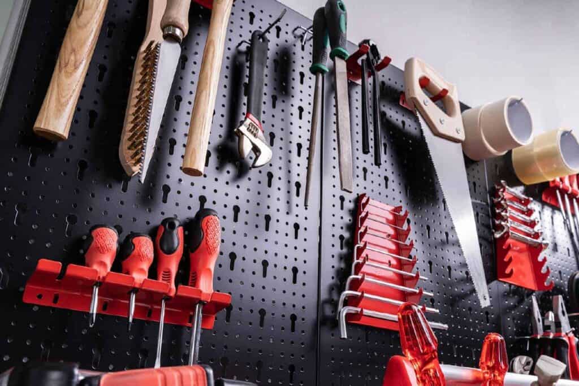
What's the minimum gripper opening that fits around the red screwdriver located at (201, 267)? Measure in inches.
I'd say 1.2 in.
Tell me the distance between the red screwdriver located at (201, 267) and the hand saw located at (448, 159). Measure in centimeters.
It's about 52.2 cm.
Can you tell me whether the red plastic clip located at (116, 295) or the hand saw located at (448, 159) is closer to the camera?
The red plastic clip is closer.
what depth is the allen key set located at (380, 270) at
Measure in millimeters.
That's 1221 mm.
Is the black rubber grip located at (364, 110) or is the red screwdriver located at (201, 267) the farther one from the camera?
The more distant is the black rubber grip.
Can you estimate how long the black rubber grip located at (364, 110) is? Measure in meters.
Around 0.145 m long.
